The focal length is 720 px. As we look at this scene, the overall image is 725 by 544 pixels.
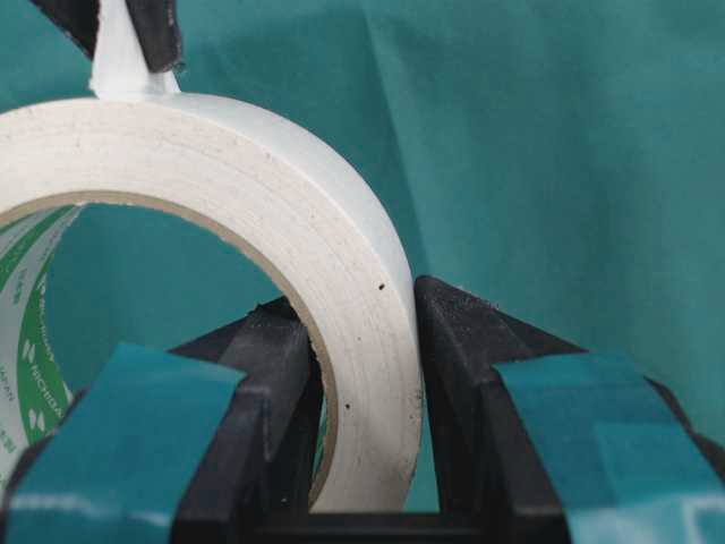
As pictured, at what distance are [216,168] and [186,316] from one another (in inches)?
8.95

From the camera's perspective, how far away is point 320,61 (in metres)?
0.330

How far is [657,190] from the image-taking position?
12.81 inches

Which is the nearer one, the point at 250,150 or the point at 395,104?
the point at 250,150

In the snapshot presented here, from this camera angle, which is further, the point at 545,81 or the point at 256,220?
the point at 545,81

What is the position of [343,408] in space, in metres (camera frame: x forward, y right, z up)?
(0.130, -0.001, -0.026)

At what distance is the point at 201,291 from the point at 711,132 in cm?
24.4

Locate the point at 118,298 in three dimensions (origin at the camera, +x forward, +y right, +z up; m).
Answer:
(0.336, -0.108, -0.015)

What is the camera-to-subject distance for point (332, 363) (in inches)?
5.02

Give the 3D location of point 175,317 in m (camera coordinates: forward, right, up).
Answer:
(0.335, -0.081, -0.023)

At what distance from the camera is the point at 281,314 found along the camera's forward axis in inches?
5.11

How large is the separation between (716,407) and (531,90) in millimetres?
167

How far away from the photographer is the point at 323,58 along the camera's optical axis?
12.99 inches

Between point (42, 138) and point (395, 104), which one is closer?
point (42, 138)

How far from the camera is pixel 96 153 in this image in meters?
0.118

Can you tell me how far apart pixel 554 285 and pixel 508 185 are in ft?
0.165

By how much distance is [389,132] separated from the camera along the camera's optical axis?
33.0cm

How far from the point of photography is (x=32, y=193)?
0.120m

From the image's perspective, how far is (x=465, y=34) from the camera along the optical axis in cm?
32.6
